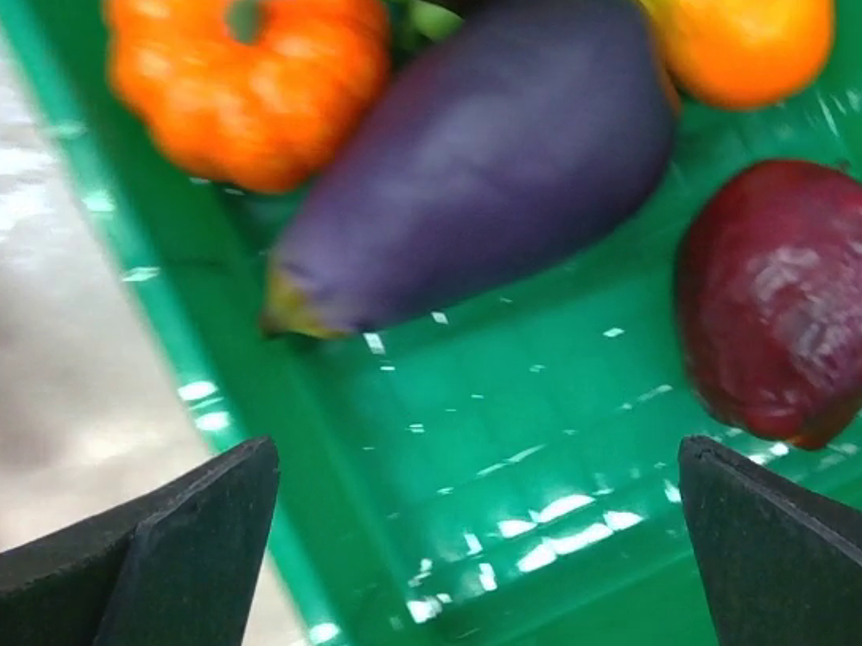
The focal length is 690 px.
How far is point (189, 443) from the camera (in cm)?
25.7
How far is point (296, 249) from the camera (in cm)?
20.2
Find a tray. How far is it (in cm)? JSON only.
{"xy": [477, 429], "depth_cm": 25.6}
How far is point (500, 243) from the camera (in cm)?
19.4
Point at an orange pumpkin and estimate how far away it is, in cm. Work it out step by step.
Pixel: (248, 64)
Opposite edges: (108, 76), (386, 76)
Span in the image = 386 - 108 = 278 px
Actual span ≈ 8.0 cm
Depth = focal length · actual span / span in the image = 690 · 8.0 / 278 = 19.9 cm
